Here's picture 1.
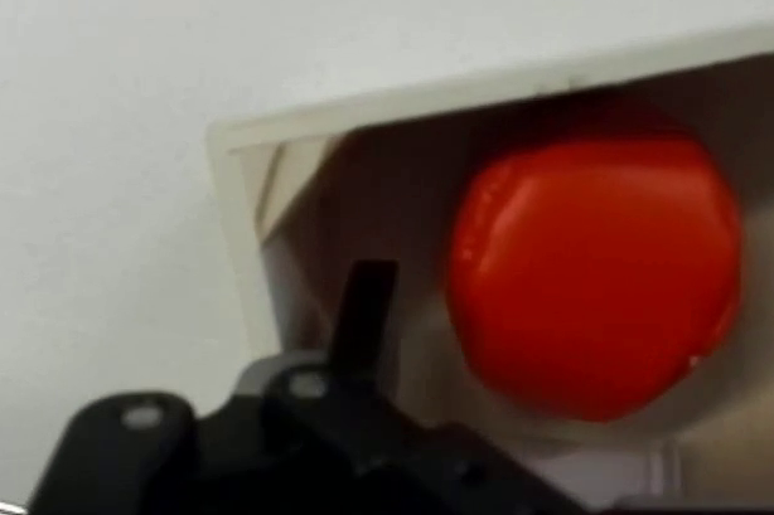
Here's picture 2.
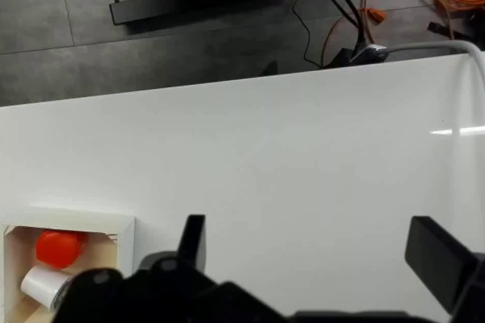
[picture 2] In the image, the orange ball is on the left.
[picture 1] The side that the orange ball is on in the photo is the right.
